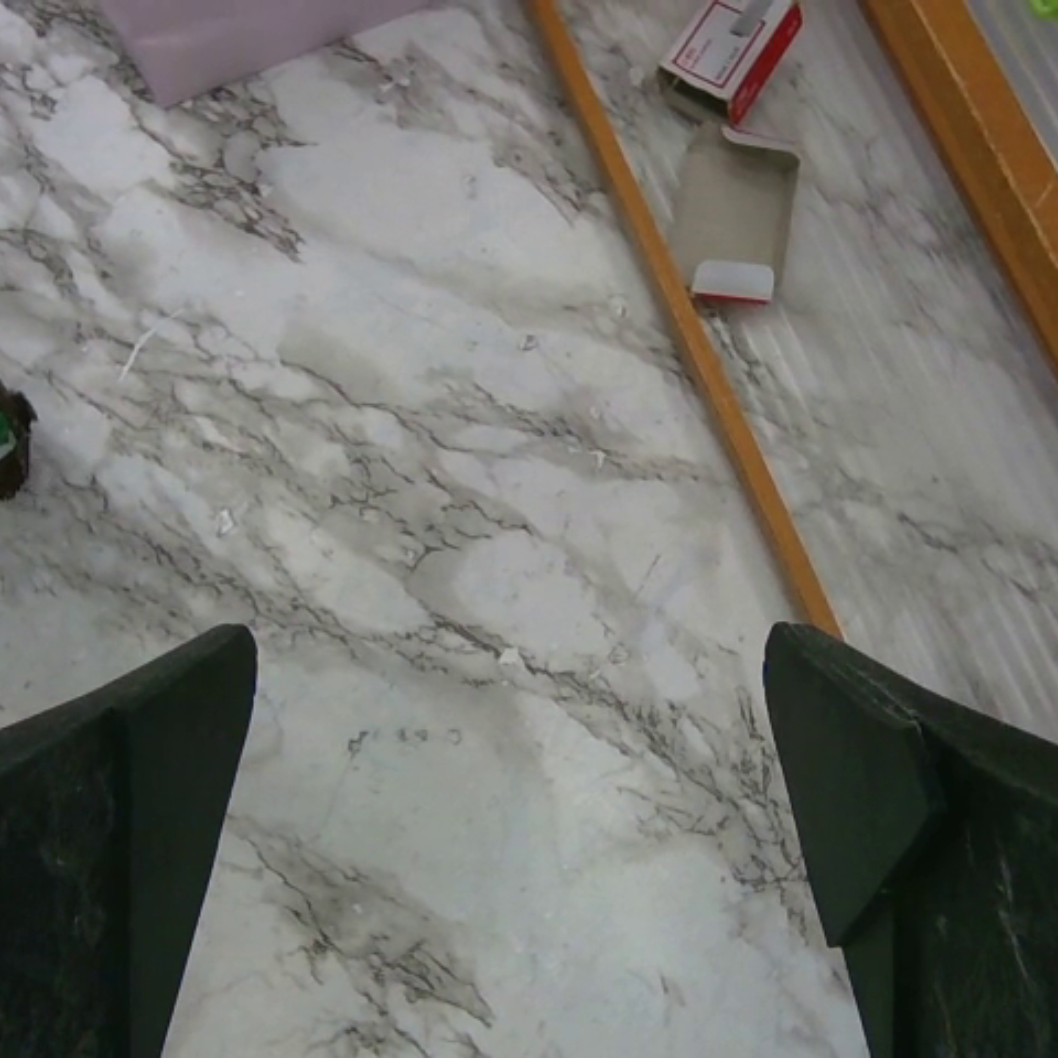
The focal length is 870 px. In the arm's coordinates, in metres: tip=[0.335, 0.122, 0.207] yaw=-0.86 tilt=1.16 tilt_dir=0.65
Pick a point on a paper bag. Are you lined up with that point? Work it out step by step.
Paper bag: pixel (188, 45)
Spot straight below the gripper: (453, 717)
Error right in the picture ≈ -0.116 m
Error up in the picture ≈ 0.266 m
Picture right, in the arm's axes = (cos(yaw), sin(yaw)) = (cos(-0.86), sin(-0.86)) = (0.652, -0.758)
Picture up, in the arm's axes = (-sin(yaw), cos(yaw)) = (0.758, 0.652)
Move = error right × picture right + error up × picture up = -0.116 × (0.652, -0.758) + 0.266 × (0.758, 0.652) = (0.126, 0.261) m
Goal = tip + move = (0.335, 0.122) + (0.126, 0.261) = (0.461, 0.383) m
Distance to move = √(0.126² + 0.261²) = 0.290 m
Lined up (within 0.02 m)? 0.290 ≥ 0.02, so no
